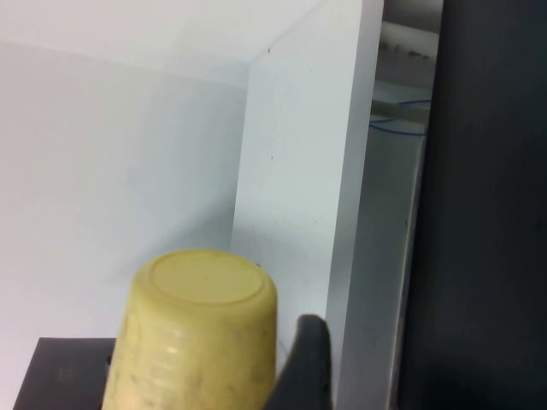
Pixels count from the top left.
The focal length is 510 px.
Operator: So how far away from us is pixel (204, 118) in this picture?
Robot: 139.6cm
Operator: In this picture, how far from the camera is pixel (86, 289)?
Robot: 135.3cm
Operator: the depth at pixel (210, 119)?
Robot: 140.2cm
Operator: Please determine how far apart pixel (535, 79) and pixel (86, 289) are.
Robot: 117.2cm
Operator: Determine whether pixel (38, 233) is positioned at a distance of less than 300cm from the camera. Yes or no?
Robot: yes
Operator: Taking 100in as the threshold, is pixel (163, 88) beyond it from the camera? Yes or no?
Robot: no
